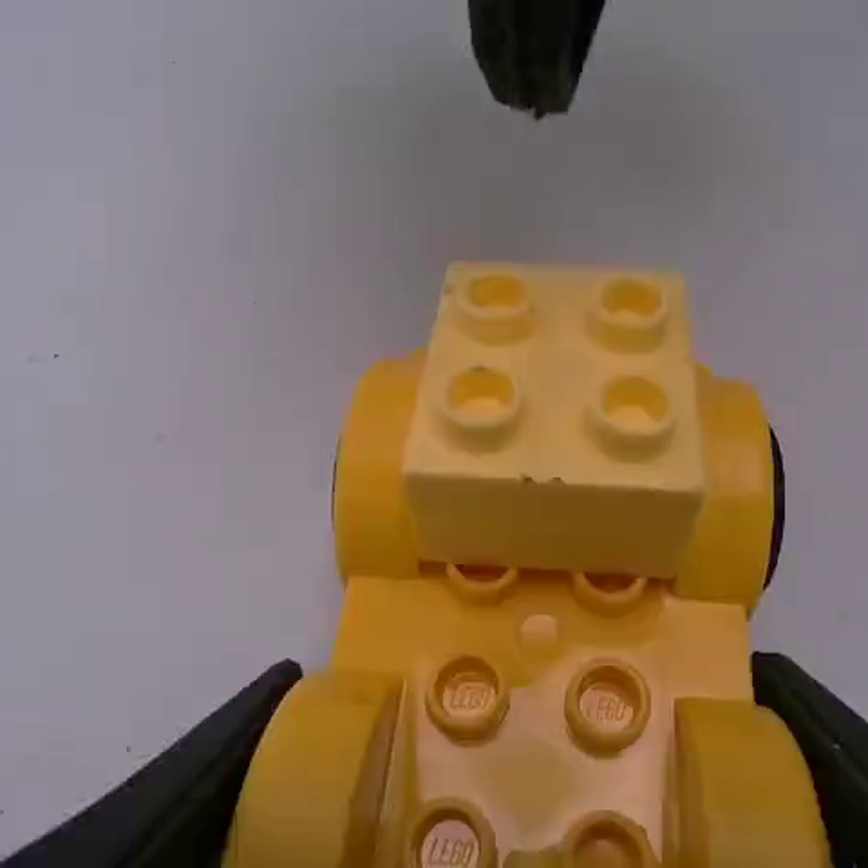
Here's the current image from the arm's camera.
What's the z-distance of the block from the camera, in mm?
77 mm
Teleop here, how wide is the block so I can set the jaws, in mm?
31 mm
